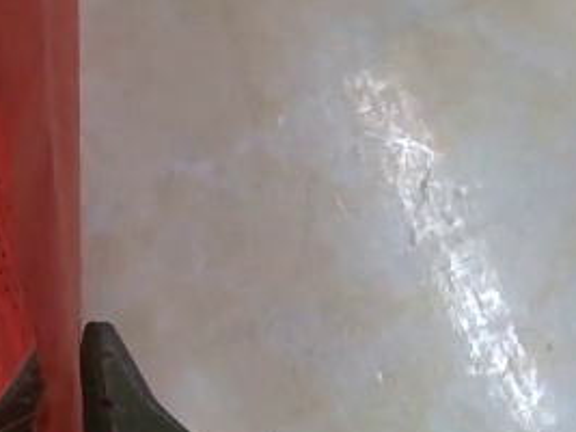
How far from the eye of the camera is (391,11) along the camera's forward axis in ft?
0.869

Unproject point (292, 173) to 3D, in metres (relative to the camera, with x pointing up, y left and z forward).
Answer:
(0.012, 0.000, 0.265)

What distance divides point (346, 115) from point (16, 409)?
17.8cm

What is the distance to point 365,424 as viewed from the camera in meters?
0.270

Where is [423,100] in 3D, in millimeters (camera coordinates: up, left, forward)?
(32, -36, 267)

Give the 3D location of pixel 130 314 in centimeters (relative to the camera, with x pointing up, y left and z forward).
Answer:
(-2.8, 4.5, 26.3)

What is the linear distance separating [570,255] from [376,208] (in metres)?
0.054

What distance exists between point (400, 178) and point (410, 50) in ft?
0.114

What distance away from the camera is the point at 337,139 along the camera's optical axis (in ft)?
0.871

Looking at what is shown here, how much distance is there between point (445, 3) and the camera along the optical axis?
0.873ft

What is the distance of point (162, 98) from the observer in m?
0.261

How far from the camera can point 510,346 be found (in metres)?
0.273

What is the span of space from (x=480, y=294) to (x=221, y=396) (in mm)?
77

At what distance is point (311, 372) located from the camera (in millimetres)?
268

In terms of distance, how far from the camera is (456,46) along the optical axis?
26.7cm

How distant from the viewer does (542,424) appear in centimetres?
27.5

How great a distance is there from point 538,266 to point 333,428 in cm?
7.2
